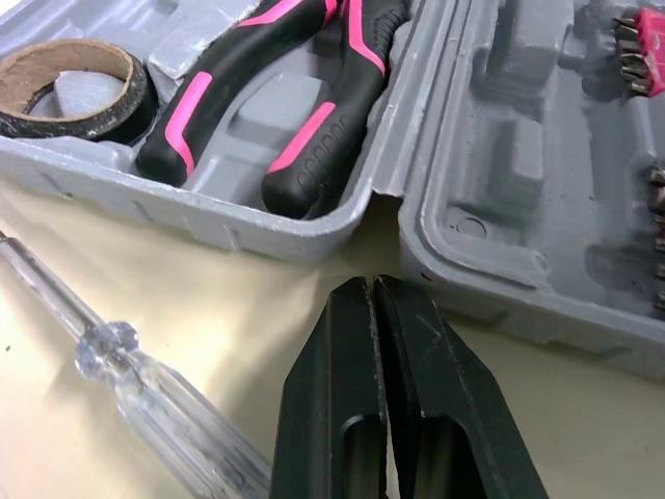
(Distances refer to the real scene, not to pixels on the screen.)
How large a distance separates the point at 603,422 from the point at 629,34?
0.132 meters

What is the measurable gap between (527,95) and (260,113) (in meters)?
0.083

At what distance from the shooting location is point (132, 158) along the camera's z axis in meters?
0.101

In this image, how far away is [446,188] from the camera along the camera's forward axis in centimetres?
9.4

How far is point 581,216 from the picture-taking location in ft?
0.354

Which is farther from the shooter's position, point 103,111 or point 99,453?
point 103,111

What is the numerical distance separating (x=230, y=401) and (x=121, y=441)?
23mm

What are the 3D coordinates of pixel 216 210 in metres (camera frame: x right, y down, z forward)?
(-0.025, -0.009, 0.087)

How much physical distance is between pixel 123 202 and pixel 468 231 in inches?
3.40

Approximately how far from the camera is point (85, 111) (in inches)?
4.32

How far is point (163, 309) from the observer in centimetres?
9.6

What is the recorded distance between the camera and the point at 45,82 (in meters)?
0.118

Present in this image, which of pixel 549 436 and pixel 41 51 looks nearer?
pixel 549 436

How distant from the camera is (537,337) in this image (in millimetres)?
88

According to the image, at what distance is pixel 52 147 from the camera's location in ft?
0.325

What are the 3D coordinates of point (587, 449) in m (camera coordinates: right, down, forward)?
(0.050, 0.039, 0.081)

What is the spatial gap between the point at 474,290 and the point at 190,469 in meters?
0.066

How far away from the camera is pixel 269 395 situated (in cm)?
8.7

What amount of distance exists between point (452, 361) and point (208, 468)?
0.170ft

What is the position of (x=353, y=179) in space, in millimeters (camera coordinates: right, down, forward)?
(4, -17, 94)

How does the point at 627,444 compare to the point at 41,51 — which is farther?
the point at 41,51
